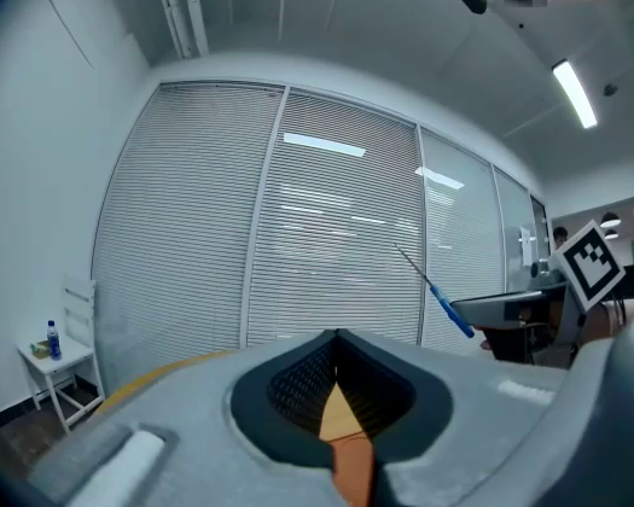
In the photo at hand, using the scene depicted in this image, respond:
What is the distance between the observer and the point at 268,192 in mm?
994

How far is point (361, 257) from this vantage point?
3.453ft

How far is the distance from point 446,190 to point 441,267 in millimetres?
648

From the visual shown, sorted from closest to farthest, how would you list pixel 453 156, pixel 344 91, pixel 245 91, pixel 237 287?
pixel 237 287
pixel 245 91
pixel 344 91
pixel 453 156

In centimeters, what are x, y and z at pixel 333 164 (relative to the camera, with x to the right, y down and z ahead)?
(9.8, -56.1, 106.9)

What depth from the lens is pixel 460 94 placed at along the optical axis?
4.635 feet

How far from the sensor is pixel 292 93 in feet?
3.516

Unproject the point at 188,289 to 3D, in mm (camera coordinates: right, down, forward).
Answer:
(-691, 197, 896)

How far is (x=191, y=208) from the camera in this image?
0.926m

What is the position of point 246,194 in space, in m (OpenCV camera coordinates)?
(-0.400, -0.324, 0.979)

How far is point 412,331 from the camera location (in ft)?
3.508

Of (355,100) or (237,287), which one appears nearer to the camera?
(237,287)

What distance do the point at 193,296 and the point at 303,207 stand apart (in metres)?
0.778

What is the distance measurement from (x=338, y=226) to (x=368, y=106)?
3.385 ft

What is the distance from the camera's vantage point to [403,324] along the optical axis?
3.492ft

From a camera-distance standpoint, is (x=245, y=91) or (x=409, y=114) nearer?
(x=245, y=91)

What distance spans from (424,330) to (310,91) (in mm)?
1907

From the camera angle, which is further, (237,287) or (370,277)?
(370,277)

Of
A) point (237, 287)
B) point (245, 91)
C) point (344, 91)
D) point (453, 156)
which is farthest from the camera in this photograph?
point (453, 156)

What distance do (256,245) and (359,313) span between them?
0.691 meters

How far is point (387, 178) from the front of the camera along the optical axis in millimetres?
1125

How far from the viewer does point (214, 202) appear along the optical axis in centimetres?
94.9

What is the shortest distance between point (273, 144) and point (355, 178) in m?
0.557
